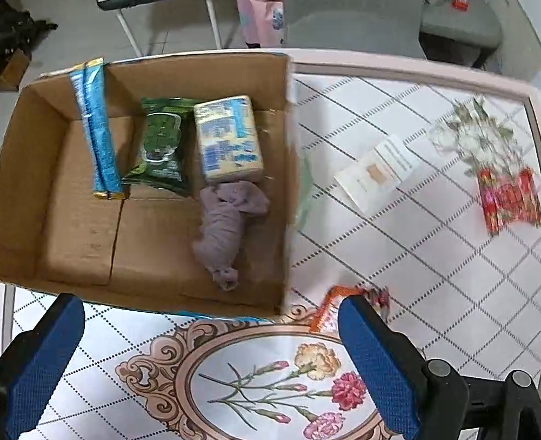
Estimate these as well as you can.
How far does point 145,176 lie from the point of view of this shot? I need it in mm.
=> 350mm
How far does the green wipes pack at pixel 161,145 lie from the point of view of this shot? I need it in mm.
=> 345mm
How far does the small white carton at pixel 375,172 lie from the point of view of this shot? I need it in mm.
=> 385mm
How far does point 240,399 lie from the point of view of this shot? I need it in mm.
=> 336mm
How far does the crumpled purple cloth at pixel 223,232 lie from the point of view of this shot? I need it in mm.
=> 322mm
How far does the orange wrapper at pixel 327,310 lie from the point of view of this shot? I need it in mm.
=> 339mm
